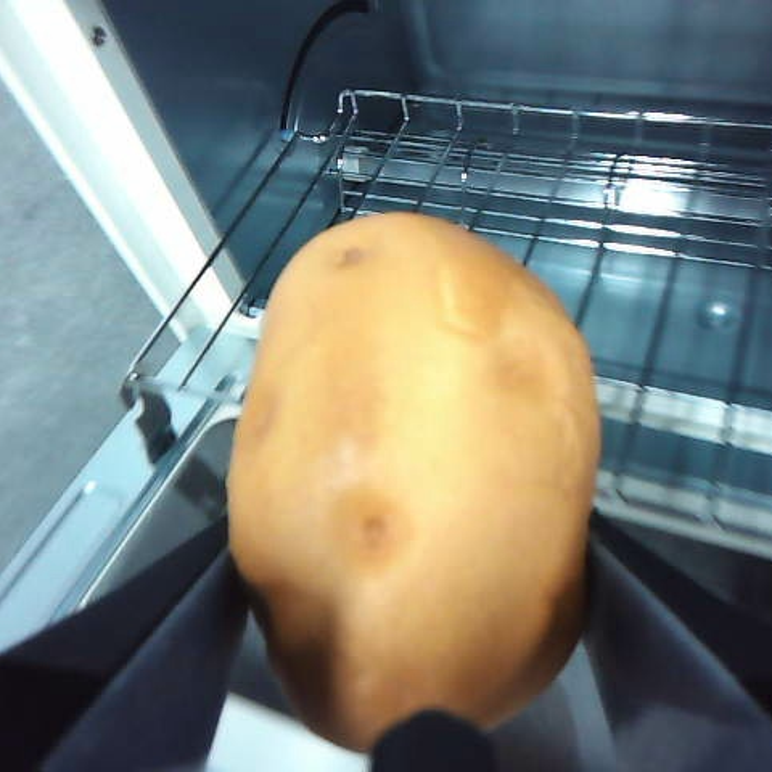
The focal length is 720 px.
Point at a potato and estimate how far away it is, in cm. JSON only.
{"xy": [418, 473], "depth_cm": 8.8}
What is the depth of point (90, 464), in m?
0.29
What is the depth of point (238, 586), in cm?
11.1
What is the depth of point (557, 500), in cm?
9.8
